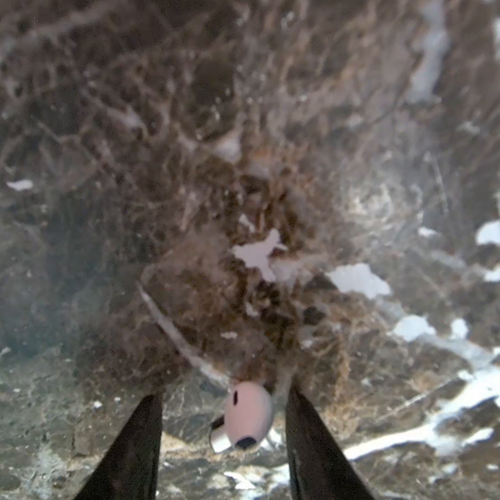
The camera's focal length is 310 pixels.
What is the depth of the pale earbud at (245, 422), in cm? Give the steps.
Physical span ≈ 1.3 cm
Edge pixels: (224, 411), (267, 433)
Apparent span = √((267 − 224)² + (433 − 411)²) = 48 px
Distance = focal length × physical span / apparent span = 310 × 1.3 / 48 = 8.4 cm
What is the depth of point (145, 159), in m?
0.07
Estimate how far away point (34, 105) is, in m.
0.06
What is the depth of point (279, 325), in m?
0.08
